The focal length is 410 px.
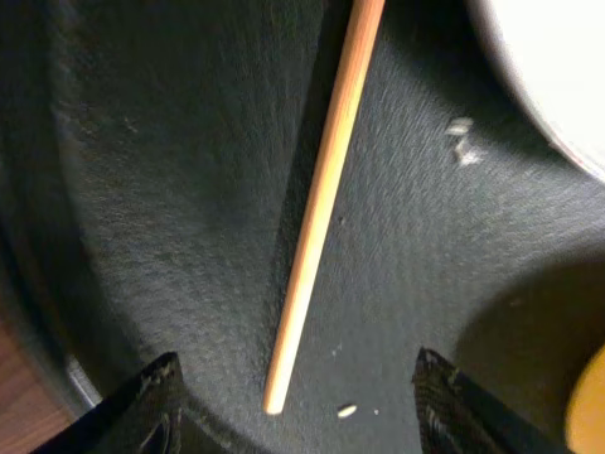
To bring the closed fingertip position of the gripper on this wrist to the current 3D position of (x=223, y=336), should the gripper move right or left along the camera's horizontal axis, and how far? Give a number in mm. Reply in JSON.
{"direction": "left", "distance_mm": 23}

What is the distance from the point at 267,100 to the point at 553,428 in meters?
0.17

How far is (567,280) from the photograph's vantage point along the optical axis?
5.49 inches

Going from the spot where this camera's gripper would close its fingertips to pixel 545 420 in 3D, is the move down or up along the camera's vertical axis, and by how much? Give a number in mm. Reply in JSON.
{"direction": "down", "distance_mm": 43}

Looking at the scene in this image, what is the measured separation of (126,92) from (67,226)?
1.49 inches

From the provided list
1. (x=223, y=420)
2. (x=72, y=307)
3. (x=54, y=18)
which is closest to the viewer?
(x=54, y=18)

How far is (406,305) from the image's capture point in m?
0.13

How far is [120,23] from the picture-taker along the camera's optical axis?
93 millimetres

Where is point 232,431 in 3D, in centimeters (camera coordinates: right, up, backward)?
(-2.4, -6.9, -13.7)

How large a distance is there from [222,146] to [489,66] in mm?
75

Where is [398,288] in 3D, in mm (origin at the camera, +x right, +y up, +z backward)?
(30, -19, -129)

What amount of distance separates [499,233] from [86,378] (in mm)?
132

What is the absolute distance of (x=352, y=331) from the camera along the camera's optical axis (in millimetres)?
132

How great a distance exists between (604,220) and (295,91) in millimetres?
110

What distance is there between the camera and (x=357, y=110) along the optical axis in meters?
0.11

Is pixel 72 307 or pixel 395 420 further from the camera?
pixel 395 420

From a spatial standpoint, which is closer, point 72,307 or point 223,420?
point 72,307

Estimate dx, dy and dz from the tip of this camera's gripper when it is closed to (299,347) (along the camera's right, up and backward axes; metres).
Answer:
(0.000, -0.004, -0.035)

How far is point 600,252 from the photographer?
13.8 cm

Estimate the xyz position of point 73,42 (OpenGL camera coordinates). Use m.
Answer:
(-0.052, 0.042, -0.092)

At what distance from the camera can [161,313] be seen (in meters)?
0.12

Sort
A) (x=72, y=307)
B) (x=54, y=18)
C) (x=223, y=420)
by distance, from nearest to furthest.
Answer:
(x=54, y=18), (x=72, y=307), (x=223, y=420)

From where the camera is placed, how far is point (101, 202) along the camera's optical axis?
0.345ft

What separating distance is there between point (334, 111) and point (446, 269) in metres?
0.06

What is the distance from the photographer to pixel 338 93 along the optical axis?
0.10 meters

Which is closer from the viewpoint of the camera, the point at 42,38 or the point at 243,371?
the point at 42,38

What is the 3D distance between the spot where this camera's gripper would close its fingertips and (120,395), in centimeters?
3.9
